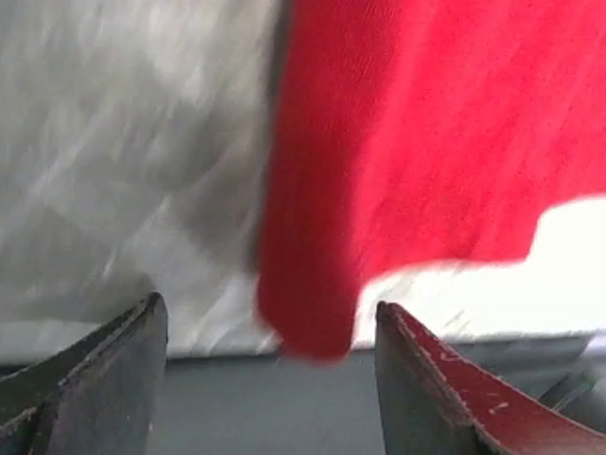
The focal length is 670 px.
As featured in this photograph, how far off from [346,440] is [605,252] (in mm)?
147

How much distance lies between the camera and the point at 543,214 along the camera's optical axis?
0.225m

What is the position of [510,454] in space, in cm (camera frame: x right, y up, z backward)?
(2.1, -2.2, -6.6)

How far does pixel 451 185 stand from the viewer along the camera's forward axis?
0.597ft

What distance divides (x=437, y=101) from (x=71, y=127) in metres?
0.085

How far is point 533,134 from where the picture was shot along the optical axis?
0.628 feet

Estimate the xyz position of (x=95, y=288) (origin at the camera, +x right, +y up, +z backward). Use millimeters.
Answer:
(-43, -13, -137)

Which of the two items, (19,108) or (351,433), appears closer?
(19,108)

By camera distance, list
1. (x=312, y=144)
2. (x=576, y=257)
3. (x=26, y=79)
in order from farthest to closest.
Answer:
(x=576, y=257)
(x=312, y=144)
(x=26, y=79)

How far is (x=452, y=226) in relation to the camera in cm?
19.0

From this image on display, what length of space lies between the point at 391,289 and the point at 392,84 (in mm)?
89

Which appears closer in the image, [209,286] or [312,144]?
[312,144]

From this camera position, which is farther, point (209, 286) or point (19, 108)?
point (209, 286)

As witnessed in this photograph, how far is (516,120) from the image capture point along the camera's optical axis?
18.3cm

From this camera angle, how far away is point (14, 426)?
7.6 cm

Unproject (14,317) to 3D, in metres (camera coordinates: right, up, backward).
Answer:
(-0.056, -0.018, -0.129)

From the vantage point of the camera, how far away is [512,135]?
186 mm

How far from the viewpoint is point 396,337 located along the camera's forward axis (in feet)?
0.396

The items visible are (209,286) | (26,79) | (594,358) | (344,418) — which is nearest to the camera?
(26,79)

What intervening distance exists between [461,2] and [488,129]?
0.143ft

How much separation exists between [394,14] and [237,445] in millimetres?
136

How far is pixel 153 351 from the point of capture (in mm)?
142
